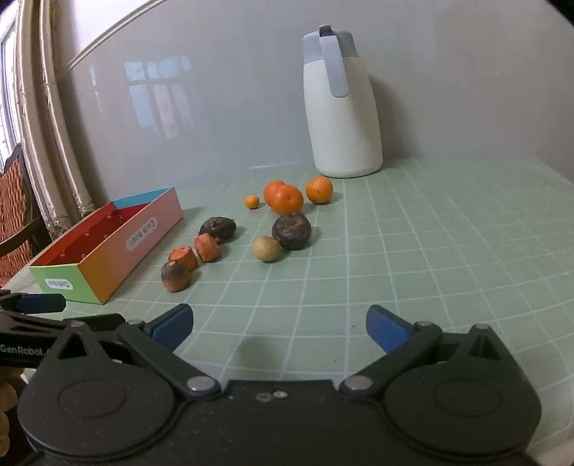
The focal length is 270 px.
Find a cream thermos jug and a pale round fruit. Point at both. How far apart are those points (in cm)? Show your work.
Cream thermos jug: at (355, 144), depth ≈ 40.2 cm
Pale round fruit: at (266, 248), depth ≈ 25.3 cm
Difference across the image ≈ 21.5 cm
Depth difference = 40.2 - 25.3 = 14.9 cm
Straight-line distance = sqrt(difference across the image^2 + depth difference^2) = sqrt(21.5^2 + 14.9^2) = 26.2 cm
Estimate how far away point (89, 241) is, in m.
0.392
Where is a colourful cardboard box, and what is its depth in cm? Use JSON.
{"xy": [84, 266], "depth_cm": 23.2}
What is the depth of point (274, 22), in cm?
41.1
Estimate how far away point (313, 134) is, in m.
0.435
